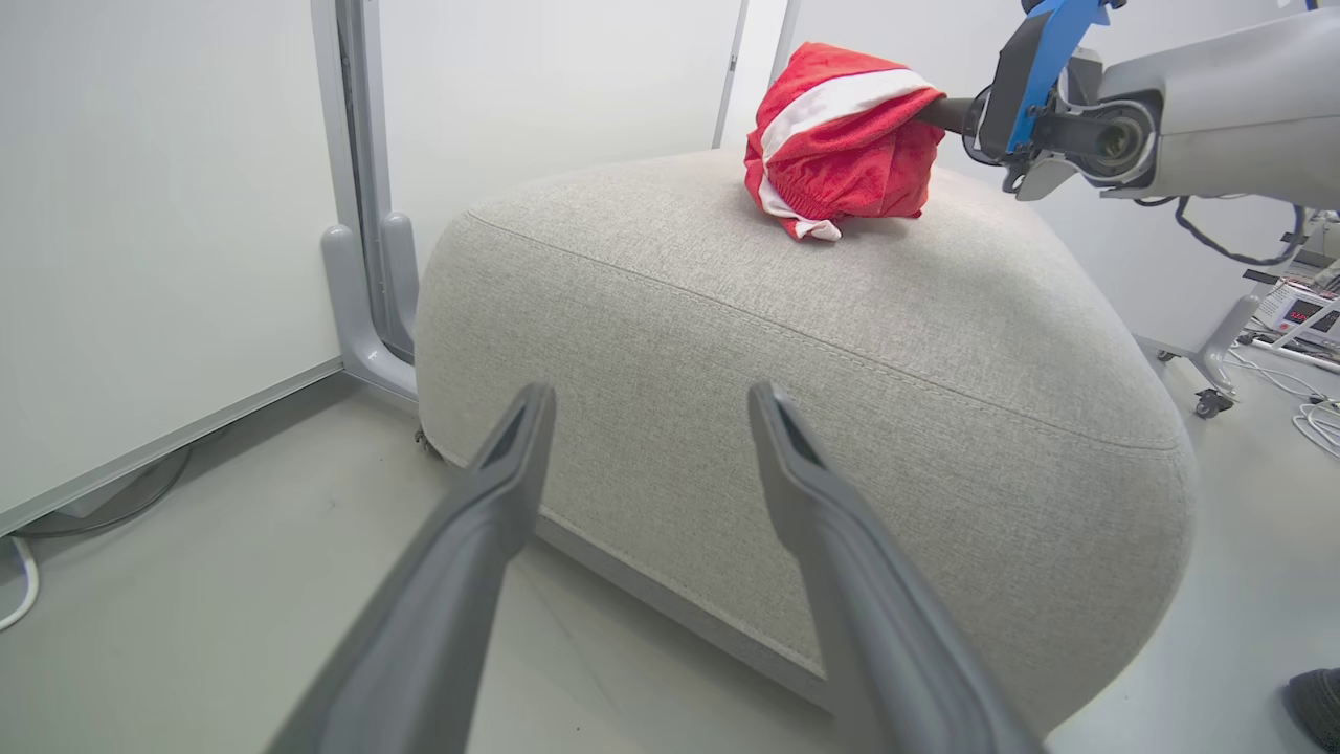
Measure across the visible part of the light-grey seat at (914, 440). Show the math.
Physical size ≈ 52.1 cm
Opposite edges: (418, 375), (1190, 477)
Size in pixels = √((1190 − 418)² + (477 − 375)²) = 779 px
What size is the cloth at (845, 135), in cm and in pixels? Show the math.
Physical size ≈ 13.4 cm
Opposite edges: (819, 238), (867, 55)
Size in pixels = √((867 − 819)² + (238 − 55)²) = 189 px
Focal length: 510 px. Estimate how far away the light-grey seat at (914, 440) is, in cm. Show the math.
Distance from the camera = focal length × physical size ÷ size in pixels = 510 × 52.1 ÷ 779 = 34.1 cm
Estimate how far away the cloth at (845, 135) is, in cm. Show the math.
Distance from the camera = focal length × physical size ÷ size in pixels = 510 × 13.4 ÷ 189 = 36.2 cm
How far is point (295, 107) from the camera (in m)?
0.474
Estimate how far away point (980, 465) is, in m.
0.253
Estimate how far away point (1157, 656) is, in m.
0.527
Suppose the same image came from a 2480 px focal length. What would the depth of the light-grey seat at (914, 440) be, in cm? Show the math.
Distance from the camera = focal length × physical size ÷ size in pixels = 2480 × 52.1 ÷ 779 = 165.9 cm
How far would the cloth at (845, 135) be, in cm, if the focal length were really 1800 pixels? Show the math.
Distance from the camera = focal length × physical size ÷ size in pixels = 1800 × 13.4 ÷ 189 = 127.6 cm
